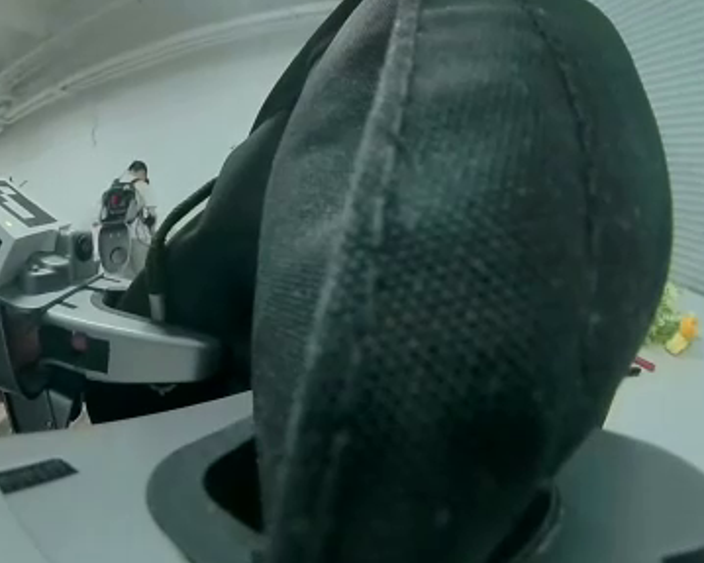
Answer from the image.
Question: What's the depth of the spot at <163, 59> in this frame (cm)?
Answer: 230.1 cm.

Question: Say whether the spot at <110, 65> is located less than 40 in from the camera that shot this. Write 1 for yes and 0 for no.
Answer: 0

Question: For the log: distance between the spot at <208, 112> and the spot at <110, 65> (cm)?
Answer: 120.7 cm.

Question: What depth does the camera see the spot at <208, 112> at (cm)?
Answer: 267.3 cm.

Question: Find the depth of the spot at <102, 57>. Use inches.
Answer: 77.1 in.

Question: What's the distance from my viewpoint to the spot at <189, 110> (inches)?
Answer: 104.3 in.

